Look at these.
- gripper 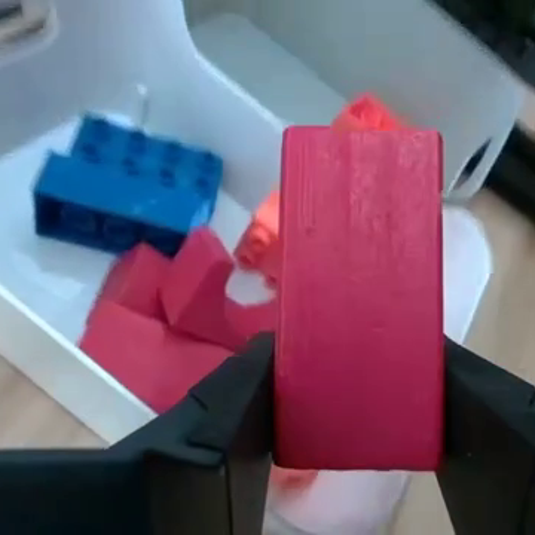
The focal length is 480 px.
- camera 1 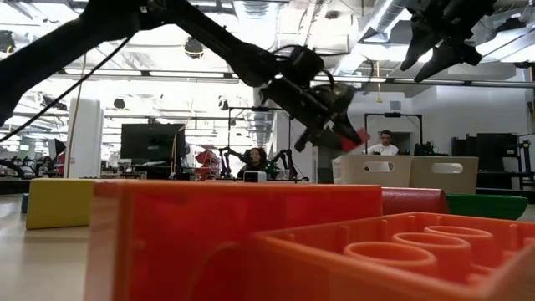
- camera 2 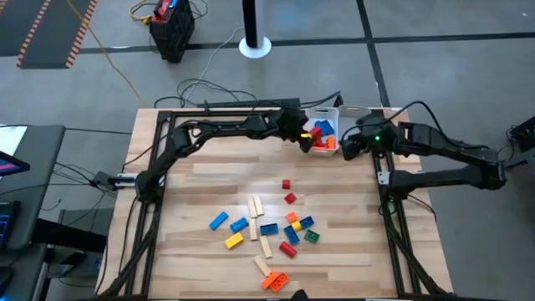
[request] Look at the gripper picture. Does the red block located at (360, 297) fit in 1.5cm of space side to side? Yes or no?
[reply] No.
